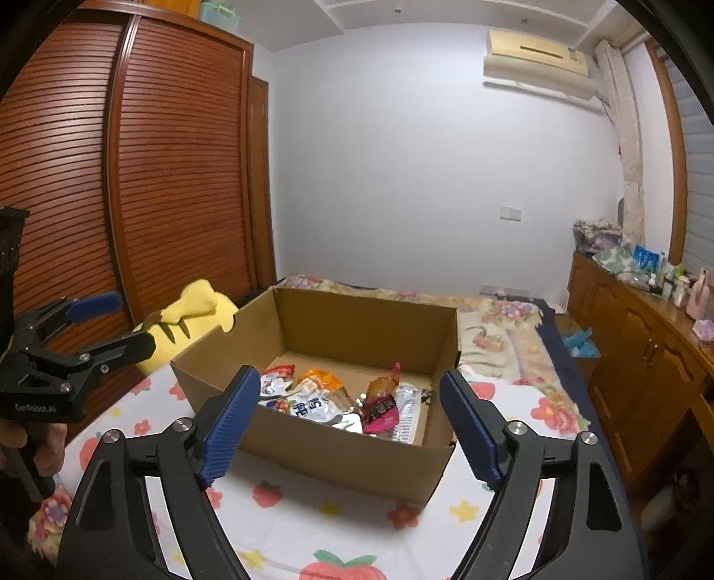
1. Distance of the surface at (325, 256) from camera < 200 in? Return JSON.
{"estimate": true}
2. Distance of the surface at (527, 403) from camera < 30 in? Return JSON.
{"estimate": true}
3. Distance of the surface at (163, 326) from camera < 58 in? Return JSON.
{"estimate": true}
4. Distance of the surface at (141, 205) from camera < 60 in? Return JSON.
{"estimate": true}
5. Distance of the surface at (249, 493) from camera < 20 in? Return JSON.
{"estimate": true}
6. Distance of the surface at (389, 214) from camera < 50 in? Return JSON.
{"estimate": false}
